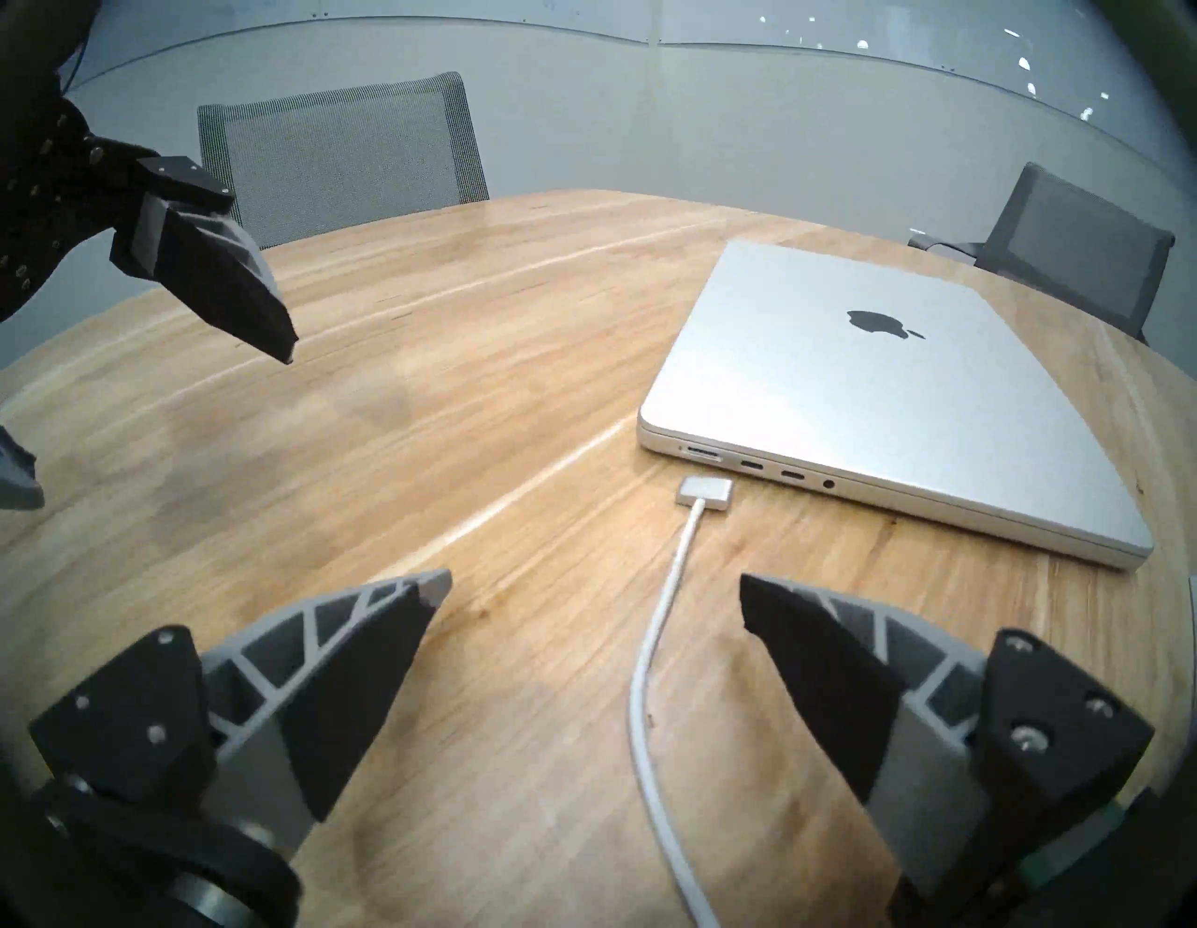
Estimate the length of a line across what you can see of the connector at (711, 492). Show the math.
Actual span ≈ 1.8 cm
Edge pixels: (679, 488), (731, 495)
Span in the image = √((731 − 679)² + (495 − 488)²) = 52 px
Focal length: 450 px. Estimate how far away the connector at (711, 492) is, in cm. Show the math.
Depth = focal length × actual span / span in the image = 450 × 1.8 / 52 = 15.6 cm
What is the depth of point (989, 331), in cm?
26.3
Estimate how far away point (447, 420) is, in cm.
19.8
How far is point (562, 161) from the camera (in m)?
2.036
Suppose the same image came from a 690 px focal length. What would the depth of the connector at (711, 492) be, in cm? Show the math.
Depth = focal length × actual span / span in the image = 690 × 1.8 / 52 = 23.9 cm
